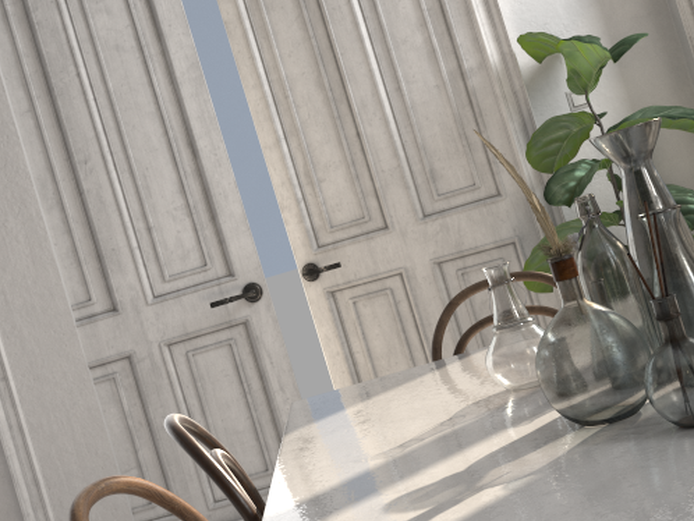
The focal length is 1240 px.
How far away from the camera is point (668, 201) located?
2.01 meters

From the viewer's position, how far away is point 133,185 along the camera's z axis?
4920 millimetres

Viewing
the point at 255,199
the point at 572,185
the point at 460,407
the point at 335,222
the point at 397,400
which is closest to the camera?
the point at 460,407

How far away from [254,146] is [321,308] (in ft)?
135

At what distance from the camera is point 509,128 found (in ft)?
16.0

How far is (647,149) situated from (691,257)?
262 mm

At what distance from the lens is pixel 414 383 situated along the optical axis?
2.64 meters

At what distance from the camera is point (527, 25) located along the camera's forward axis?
4878 millimetres

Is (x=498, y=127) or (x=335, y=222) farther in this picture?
(x=335, y=222)

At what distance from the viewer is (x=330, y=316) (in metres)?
5.28

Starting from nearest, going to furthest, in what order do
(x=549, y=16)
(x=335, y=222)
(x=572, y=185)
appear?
(x=572, y=185)
(x=549, y=16)
(x=335, y=222)

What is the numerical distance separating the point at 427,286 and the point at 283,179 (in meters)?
0.77

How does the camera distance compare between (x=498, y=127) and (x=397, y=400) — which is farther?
(x=498, y=127)

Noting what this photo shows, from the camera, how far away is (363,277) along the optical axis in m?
5.21

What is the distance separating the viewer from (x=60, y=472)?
193 inches

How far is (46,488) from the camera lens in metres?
4.91

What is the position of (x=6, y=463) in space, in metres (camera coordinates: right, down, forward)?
(-1.37, 0.82, 4.91)

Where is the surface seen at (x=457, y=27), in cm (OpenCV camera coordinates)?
(43, -92, 491)

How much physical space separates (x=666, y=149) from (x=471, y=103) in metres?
0.76

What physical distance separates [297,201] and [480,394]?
10.1 feet

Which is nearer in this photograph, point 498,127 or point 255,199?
point 498,127

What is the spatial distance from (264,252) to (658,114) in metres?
42.6

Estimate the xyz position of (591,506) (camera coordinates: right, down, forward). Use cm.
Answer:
(26, 26, 137)
